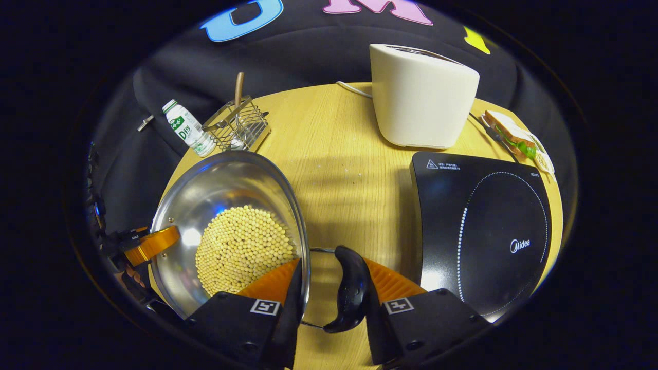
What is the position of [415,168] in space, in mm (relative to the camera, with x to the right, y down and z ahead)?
(93, -26, 163)

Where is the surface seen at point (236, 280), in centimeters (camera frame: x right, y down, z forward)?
(-11.6, 12.9, 15.1)

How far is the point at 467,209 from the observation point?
0.124 metres

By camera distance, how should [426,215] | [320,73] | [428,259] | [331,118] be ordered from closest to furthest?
[428,259], [426,215], [331,118], [320,73]

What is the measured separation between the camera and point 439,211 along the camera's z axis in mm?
133

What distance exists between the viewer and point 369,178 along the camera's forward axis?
22.3 cm

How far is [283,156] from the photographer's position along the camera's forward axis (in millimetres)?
278

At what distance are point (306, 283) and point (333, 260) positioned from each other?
80mm

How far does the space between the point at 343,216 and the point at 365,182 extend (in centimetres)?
6.0

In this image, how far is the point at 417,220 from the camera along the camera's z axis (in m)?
0.145

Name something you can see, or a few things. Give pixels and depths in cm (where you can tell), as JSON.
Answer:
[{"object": "sandwich", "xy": [514, 139]}, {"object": "cream toaster", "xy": [421, 102], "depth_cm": 15.2}, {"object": "black induction cooktop", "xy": [483, 232]}, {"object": "pot", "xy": [220, 179], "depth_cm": 19.8}]

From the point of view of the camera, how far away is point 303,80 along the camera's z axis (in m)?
0.482

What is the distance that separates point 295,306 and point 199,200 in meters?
0.234

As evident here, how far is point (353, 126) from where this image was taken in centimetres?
28.9

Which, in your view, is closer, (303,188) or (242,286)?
(242,286)

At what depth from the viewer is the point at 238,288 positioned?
0.145m

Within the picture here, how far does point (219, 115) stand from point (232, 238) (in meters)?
0.283

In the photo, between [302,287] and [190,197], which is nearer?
[302,287]
